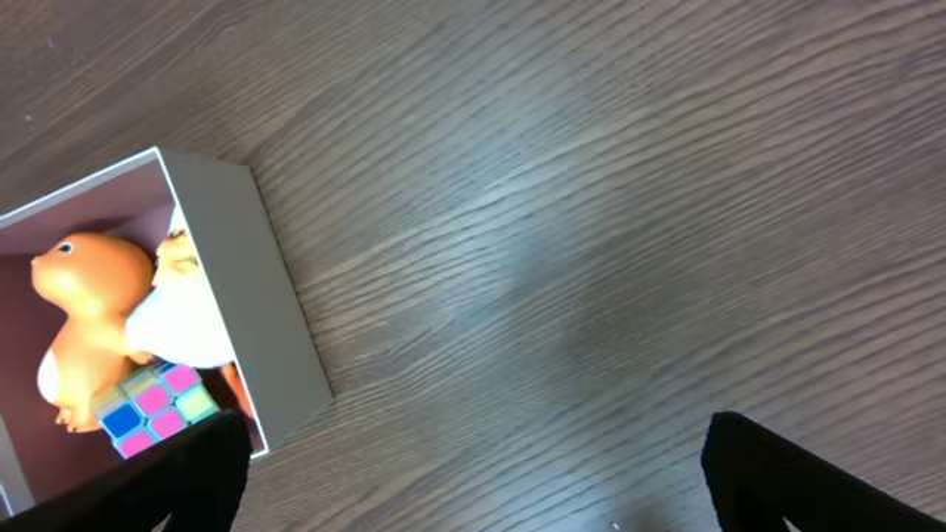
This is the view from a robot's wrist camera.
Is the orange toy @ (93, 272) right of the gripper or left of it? left
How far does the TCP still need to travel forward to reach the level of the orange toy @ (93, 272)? 8.8 inches
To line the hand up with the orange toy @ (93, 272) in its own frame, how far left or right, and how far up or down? 10.3 inches left and 2.8 inches down
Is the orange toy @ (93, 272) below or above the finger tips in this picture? above
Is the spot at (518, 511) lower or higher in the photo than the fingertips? lower
